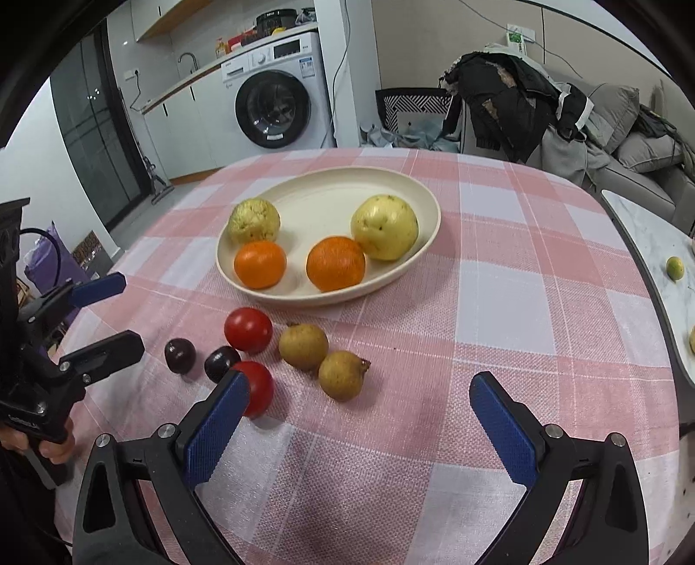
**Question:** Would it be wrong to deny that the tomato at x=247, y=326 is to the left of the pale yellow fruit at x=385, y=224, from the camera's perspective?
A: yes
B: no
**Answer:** A: yes

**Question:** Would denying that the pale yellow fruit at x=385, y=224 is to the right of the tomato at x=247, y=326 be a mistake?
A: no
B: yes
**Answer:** B: yes

